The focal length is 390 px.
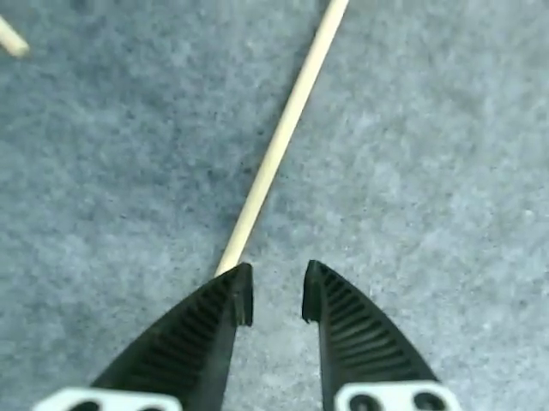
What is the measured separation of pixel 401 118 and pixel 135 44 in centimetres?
9.2

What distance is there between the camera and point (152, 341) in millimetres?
90

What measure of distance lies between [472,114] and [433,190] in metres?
0.030

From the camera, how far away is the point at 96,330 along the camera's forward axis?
0.136 m

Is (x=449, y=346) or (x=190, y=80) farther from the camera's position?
(x=449, y=346)

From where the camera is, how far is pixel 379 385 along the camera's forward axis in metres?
0.076

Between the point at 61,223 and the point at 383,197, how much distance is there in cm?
11.1

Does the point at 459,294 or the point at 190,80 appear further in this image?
the point at 459,294

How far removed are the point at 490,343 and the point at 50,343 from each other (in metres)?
0.167

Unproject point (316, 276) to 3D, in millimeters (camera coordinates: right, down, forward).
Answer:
(9, 21, 116)

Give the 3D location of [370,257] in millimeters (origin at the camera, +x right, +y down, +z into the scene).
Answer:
(32, 19, 145)

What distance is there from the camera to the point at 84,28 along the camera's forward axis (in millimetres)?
120

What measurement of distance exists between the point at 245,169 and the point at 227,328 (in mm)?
55

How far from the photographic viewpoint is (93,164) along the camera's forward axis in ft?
0.416

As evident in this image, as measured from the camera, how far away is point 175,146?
0.129 m

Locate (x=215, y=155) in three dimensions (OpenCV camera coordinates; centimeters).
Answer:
(-2.3, -1.7, 13.1)

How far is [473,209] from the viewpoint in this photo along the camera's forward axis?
0.483 feet

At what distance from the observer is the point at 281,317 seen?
14.4 centimetres

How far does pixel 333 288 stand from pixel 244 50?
8.1 centimetres

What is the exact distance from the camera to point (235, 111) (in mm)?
130
